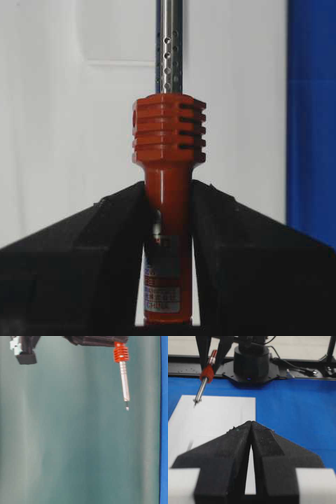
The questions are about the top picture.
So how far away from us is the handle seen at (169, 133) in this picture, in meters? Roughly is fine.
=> About 0.14 meters
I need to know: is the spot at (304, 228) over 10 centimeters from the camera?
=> Yes
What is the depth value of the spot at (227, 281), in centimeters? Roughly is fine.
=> About 7 centimeters
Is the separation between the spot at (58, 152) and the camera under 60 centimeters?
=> Yes
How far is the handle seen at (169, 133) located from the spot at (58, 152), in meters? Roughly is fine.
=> About 0.17 meters
